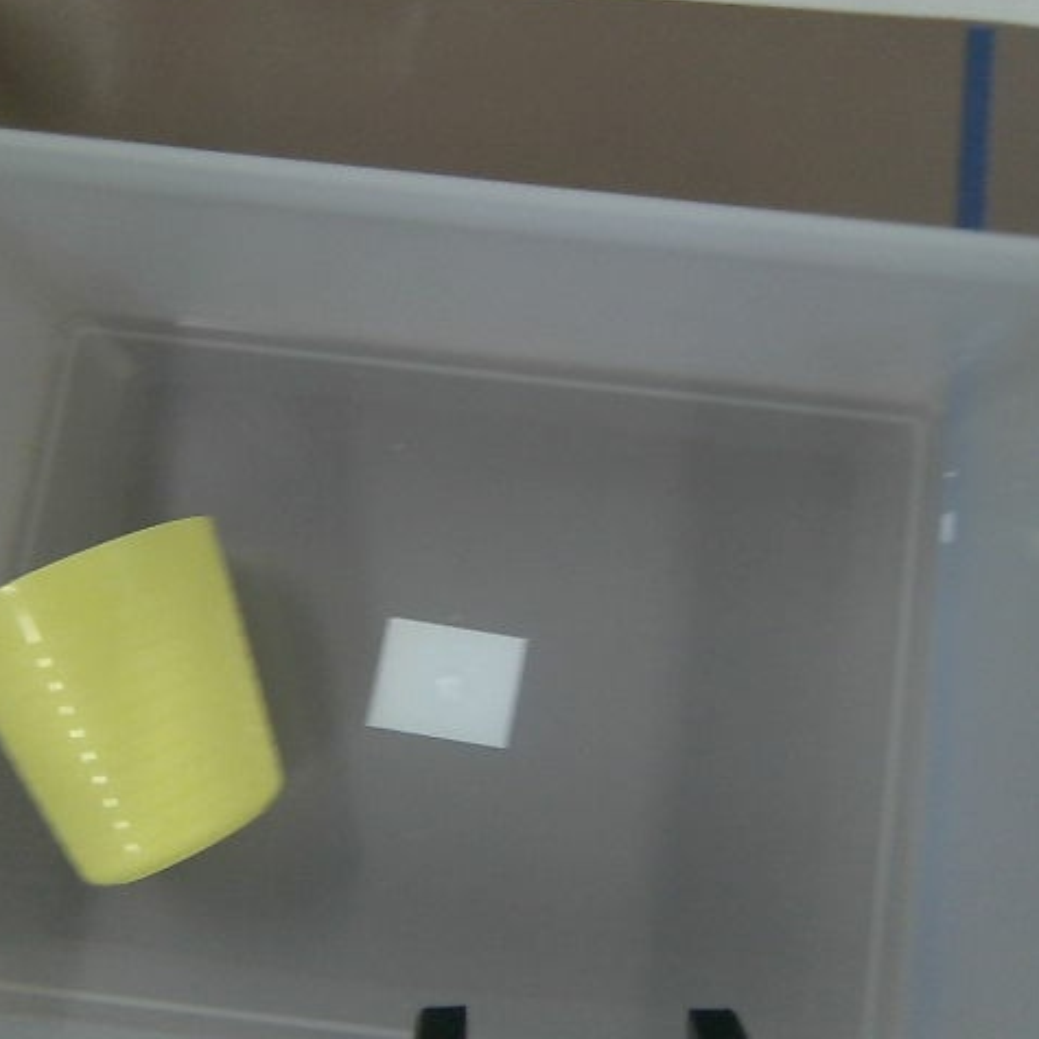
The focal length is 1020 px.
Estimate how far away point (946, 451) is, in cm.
34.7
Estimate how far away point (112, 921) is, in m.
0.306
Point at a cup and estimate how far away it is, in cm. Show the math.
Location: (108, 672)
Endpoints: (66, 559), (209, 845)
Apparent span = √((209 − 66)² + (845 − 559)²) = 320 px
Actual span ≈ 8.5 cm
Depth = focal length × actual span / apparent span = 1020 × 8.5 / 320 = 27.1 cm
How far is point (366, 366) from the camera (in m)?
0.339
